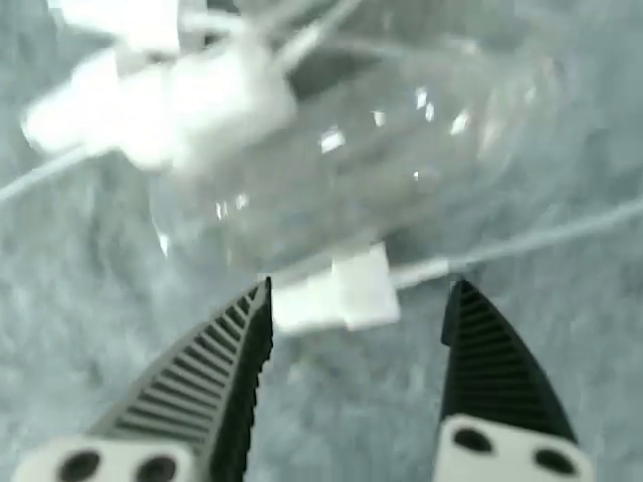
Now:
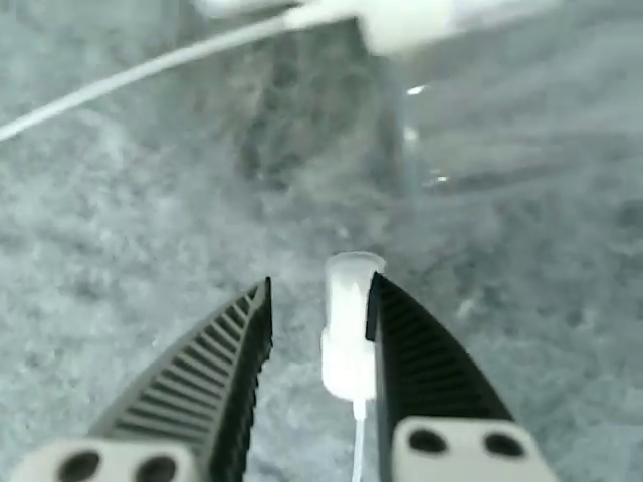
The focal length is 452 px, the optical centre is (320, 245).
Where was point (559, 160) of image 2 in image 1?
[351, 230]
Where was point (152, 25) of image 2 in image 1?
out of view
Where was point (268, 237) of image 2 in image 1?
[117, 320]
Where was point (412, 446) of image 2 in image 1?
on the gripper
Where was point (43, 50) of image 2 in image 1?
out of view
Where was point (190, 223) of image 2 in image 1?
[50, 313]
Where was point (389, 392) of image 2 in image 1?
on the gripper
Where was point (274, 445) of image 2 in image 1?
out of view
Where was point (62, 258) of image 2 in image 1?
out of view
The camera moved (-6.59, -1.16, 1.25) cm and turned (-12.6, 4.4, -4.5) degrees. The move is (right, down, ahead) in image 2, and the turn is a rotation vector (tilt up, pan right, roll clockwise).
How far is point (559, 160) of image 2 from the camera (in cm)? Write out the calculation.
Match in image 1: (351, 230)
Lens distortion: small
Without the rotation = (351, 230) rotated by (12.6, -4.4, 4.5) degrees = (322, 130)
Disparity in x = 322 − 559 = -237 px
Pixels from centre = 322 − 320 = 2 px
Depth = (focal length × move right − pixels from centre × move ahead) / disparity = (452 × (-6.59) − 2 × 1.25) / (-237) = (-2978.68 − 2.5) / (-237) = -2981.18 / (-237) = 12.6 cm
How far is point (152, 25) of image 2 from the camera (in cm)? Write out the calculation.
Match in image 1: out of view, so can't triangulate
Depth ≈ 11.9 cm
